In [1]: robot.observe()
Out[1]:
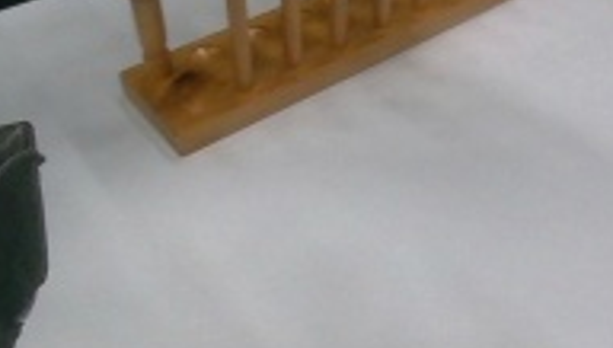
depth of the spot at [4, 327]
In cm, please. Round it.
9
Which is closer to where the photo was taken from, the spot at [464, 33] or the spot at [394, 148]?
spot at [394, 148]
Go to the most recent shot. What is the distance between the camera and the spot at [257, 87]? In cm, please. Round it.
35
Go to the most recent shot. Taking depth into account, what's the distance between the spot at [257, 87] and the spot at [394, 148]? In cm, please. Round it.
8
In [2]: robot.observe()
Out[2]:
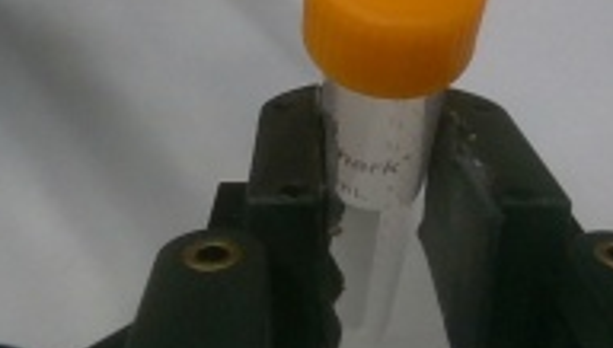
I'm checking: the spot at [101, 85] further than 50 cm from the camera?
no
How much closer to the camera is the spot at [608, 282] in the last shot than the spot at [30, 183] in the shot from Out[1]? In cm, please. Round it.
2
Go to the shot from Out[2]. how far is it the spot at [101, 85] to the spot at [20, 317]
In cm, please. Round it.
9
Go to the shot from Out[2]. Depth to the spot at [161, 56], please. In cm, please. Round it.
27
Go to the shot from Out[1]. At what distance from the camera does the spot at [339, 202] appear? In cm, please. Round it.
31
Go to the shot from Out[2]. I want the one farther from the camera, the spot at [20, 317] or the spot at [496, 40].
spot at [496, 40]
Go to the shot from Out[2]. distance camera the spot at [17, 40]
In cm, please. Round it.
28
